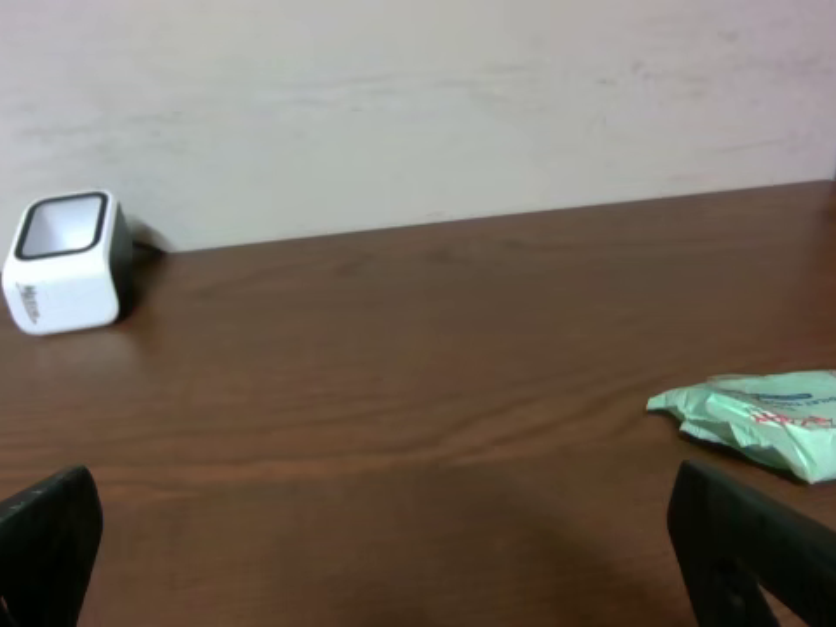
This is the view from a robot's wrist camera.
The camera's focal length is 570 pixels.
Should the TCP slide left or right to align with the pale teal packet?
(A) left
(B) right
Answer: (B) right
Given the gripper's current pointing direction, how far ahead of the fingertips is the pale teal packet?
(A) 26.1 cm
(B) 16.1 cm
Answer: (B) 16.1 cm
